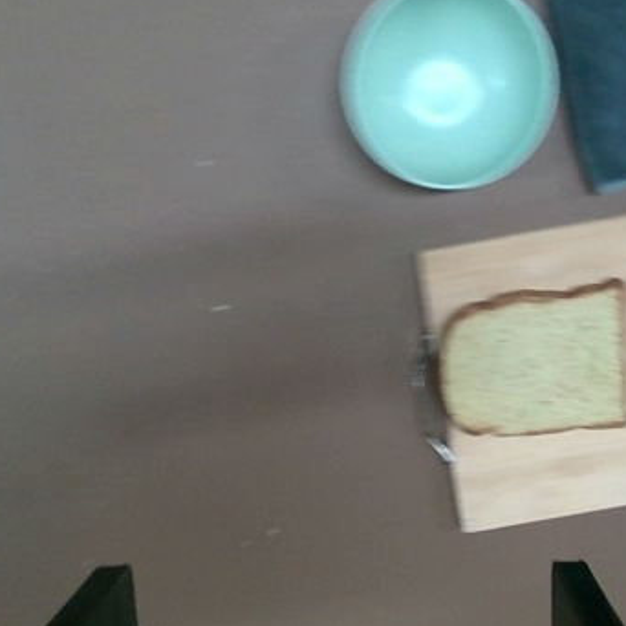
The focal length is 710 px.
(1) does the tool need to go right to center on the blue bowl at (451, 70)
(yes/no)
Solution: Yes.
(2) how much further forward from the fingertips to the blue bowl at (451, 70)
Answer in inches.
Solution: 14.0 in.
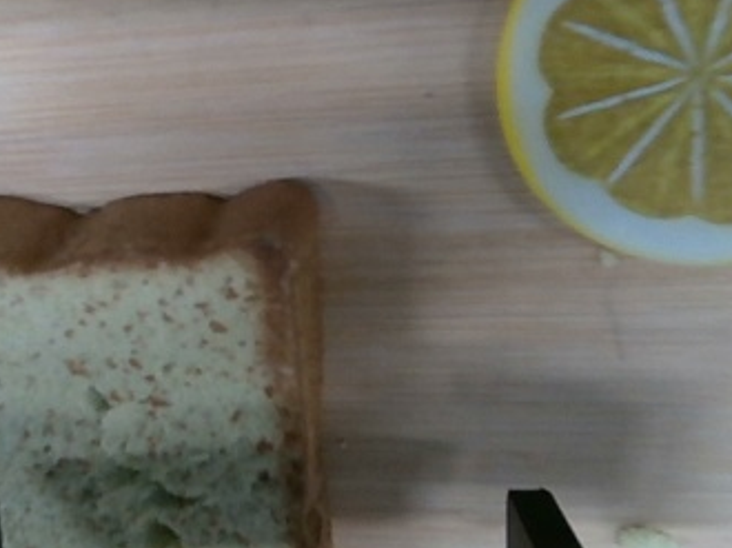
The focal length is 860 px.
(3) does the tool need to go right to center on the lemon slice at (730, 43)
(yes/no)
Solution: Yes.
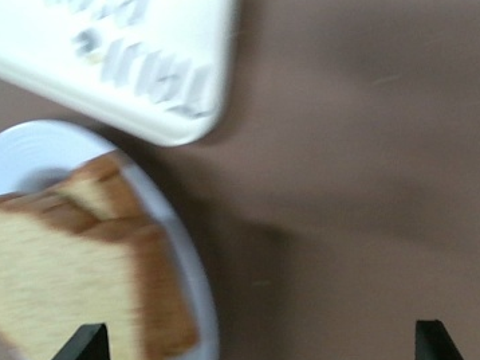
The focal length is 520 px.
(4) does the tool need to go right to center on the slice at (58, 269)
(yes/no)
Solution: No.
